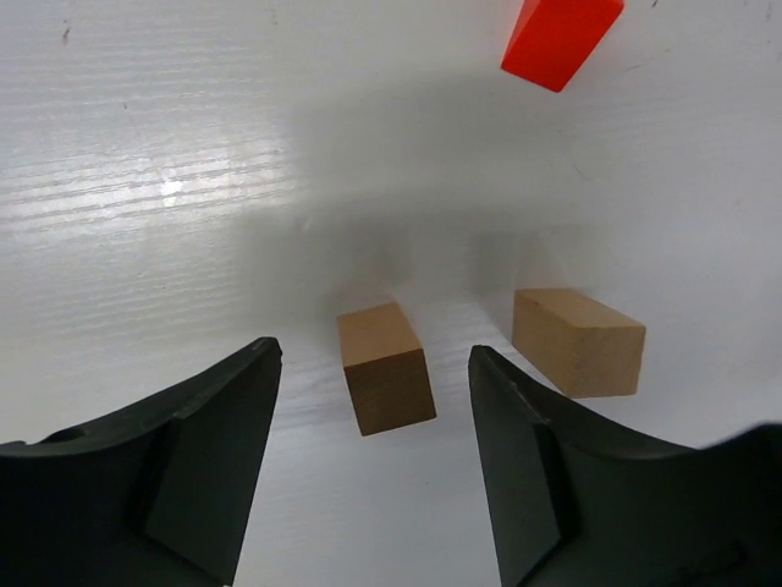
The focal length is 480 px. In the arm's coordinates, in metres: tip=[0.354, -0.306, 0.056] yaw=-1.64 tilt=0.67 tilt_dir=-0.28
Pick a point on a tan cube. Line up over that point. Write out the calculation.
Tan cube: pixel (584, 345)
Going straight down, the gripper lands at: (371, 351)
Gap right in the image ≈ 0.065 m
Gap up in the image ≈ 0.002 m
Image right, in the arm's axes = (cos(yaw), sin(yaw)) = (cos(-1.64), sin(-1.64)) = (-0.069, -0.998)
Image up, in the arm's axes = (-sin(yaw), cos(yaw)) = (0.998, -0.069)
Move = gap right * image right + gap up * image up = 0.065 * (-0.069, -0.998) + 0.002 * (0.998, -0.069) = (-0.002, -0.065) m
Target = tip + move = (0.354, -0.306) + (-0.002, -0.065) = (0.352, -0.371) m
Length of the move = sqrt((-0.002)^2 + (-0.065)^2) = 0.065 m
Lined up before the move (within 0.02 m)? 0.065 >= 0.02, so no
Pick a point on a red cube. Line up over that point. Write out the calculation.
Red cube: pixel (557, 33)
Going straight down, the gripper lands at: (371, 351)
Gap right in the image ≈ 0.065 m
Gap up in the image ≈ 0.101 m
Image right, in the arm's axes = (cos(yaw), sin(yaw)) = (cos(-1.64), sin(-1.64)) = (-0.069, -0.998)
Image up, in the arm's axes = (-sin(yaw), cos(yaw)) = (0.998, -0.069)
Move = gap right * image right + gap up * image up = 0.065 * (-0.069, -0.998) + 0.101 * (0.998, -0.069) = (0.096, -0.072) m
Target = tip + move = (0.354, -0.306) + (0.096, -0.072) = (0.450, -0.378) m
Length of the move = sqrt(0.096^2 + (-0.072)^2) = 0.120 m
Lined up before the move (within 0.02 m)? 0.120 >= 0.02, so no
